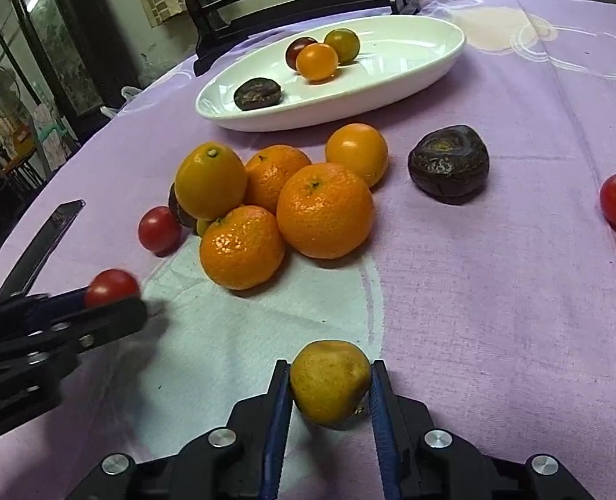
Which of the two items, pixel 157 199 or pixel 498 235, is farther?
pixel 157 199

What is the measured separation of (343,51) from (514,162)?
21.8 cm

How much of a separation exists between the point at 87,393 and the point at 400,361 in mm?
174

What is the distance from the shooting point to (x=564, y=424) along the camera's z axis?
0.087 metres

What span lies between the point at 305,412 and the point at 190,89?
1.659 feet

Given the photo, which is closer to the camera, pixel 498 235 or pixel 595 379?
pixel 595 379

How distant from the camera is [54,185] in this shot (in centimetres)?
43.5

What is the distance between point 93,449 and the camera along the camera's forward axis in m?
0.141

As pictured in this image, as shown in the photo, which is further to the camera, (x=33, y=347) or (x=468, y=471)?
(x=33, y=347)

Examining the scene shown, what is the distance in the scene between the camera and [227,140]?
0.995 feet

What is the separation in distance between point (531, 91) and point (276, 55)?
292 mm

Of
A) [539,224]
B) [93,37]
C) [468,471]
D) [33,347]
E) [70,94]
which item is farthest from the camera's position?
[70,94]

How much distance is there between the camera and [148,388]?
0.156 meters

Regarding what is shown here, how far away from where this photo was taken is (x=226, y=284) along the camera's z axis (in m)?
0.169

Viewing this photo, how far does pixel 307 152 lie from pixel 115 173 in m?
0.250

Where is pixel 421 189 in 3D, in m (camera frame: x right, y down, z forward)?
(0.061, -0.033, 0.184)

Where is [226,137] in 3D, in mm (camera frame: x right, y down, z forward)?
(-74, -102, 306)

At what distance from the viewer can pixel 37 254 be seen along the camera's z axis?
31.4cm

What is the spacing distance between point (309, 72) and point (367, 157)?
0.167 metres

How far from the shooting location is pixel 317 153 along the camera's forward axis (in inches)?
9.38

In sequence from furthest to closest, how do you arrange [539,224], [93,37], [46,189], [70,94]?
[70,94], [93,37], [46,189], [539,224]

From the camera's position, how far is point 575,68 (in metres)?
0.216

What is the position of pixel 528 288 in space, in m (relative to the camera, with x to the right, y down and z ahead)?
(0.091, 0.014, 0.127)
